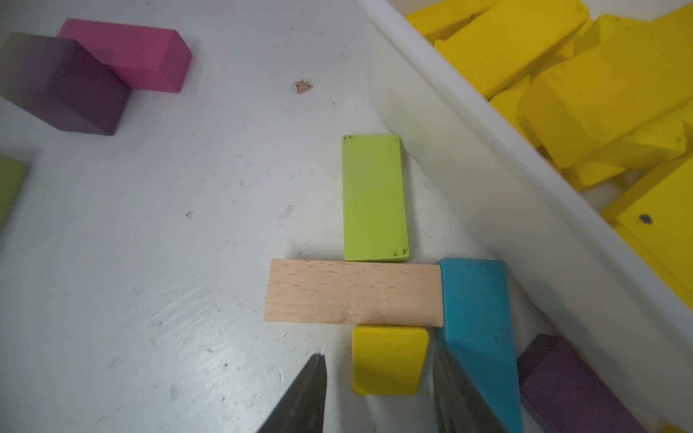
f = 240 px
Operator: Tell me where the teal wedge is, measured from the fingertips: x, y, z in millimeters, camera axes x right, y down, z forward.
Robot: 40, -19, 1
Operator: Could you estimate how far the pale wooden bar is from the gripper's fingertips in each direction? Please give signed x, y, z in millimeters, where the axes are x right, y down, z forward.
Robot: -9, -25, 4
